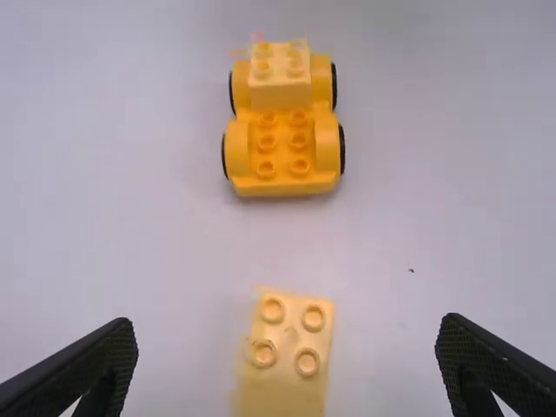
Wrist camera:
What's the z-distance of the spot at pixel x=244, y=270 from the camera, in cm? 16.4cm.
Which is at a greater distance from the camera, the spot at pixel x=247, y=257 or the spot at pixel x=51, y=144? The spot at pixel x=51, y=144.
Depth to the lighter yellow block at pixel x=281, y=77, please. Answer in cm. 17.0cm.
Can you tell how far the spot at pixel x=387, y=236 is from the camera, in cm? 16.6cm.
